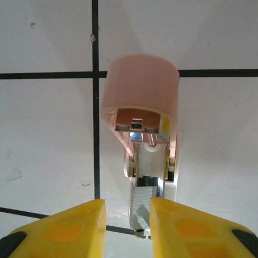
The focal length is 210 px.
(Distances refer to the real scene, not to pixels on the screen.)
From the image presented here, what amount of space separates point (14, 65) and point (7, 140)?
0.172 ft

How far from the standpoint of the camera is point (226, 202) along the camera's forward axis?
12.2 centimetres

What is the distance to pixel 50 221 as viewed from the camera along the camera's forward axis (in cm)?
6.8

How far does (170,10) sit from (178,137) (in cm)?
6.8

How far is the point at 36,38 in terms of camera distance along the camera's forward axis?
13.1 centimetres

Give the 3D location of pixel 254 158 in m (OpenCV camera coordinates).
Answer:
(0.067, 0.016, 0.115)

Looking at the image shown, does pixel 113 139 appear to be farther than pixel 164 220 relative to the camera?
Yes

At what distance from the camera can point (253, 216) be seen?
0.120 metres

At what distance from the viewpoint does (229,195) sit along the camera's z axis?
0.396ft

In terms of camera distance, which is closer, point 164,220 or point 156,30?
point 164,220

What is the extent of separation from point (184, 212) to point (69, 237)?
0.129 feet

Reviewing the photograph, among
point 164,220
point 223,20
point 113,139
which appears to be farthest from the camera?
point 113,139

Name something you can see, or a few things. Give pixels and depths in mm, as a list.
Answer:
- pale pink mini stapler (138, 91): 52 mm

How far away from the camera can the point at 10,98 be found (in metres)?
0.142

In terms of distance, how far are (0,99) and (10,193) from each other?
7.0 cm

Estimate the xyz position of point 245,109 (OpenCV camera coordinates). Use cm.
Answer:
(6.1, -1.0, 11.2)

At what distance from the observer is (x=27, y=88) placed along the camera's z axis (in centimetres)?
13.8

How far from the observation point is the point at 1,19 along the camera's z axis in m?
0.135
